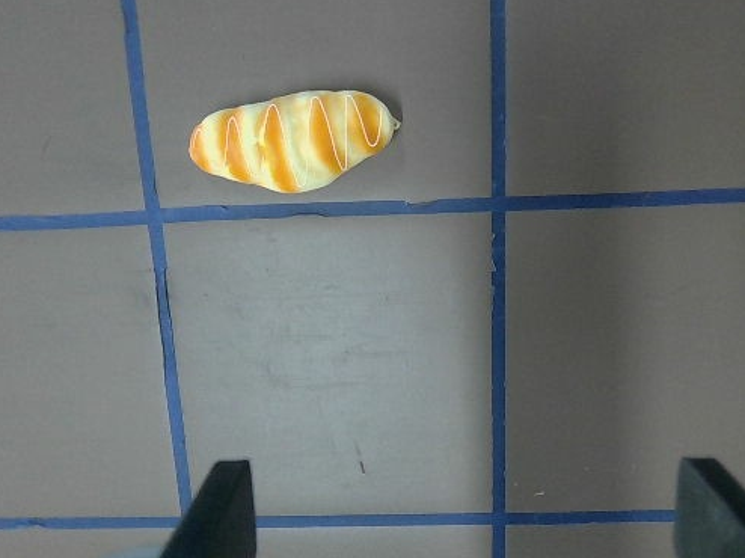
Query: Need to know how long the yellow-orange striped bread roll at (x=288, y=145) is before moving on.
Result: 5.2 inches
Query: Is the yellow-orange striped bread roll at (x=288, y=145)'s width under 5.7 inches? Return a boolean.
Result: True
Query: what depth is the yellow-orange striped bread roll at (x=288, y=145) at
Result: 17.4 inches
